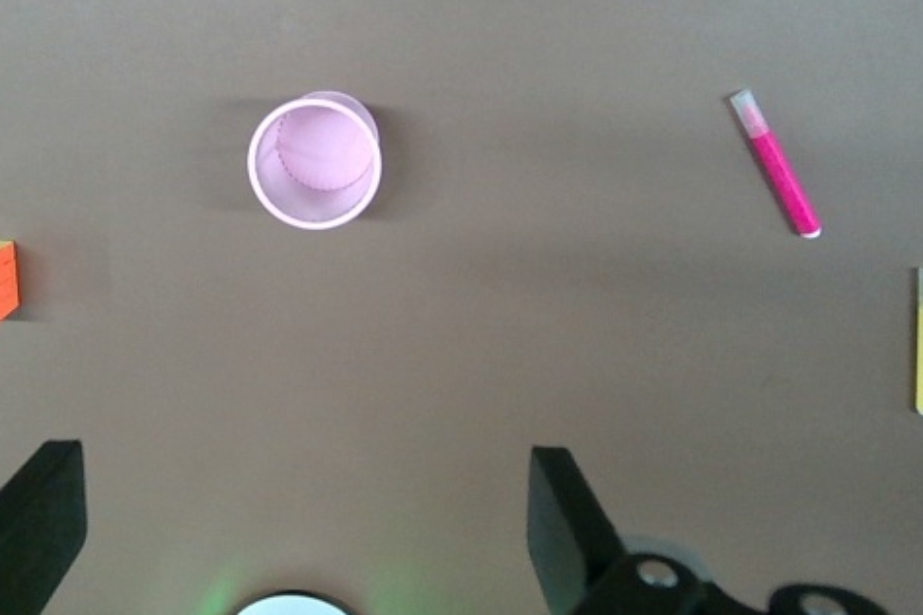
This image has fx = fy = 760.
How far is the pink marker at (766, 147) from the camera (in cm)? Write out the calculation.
Physical size ≈ 13.0 cm
Edge pixels: (738, 92), (812, 236)
Size in the image = √((812 − 738)² + (236 − 92)²) = 162 px
Distance from the camera = focal length × physical size / size in the image = 760 × 13.0 / 162 = 61.0 cm
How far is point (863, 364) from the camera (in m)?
0.624
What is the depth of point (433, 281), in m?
0.627
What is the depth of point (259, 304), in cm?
64.1
